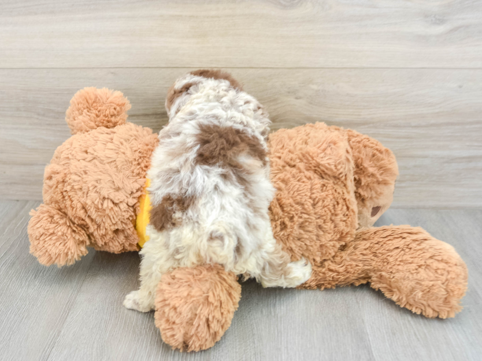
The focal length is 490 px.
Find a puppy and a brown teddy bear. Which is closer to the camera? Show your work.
Puppy: at (212, 189), depth ≈ 58.7 cm
Brown teddy bear: at (298, 212), depth ≈ 67.2 cm
Depths: 58.7 < 67.2
Answer: puppy
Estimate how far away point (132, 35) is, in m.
0.78
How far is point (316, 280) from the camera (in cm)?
70.2
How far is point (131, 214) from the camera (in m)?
0.68
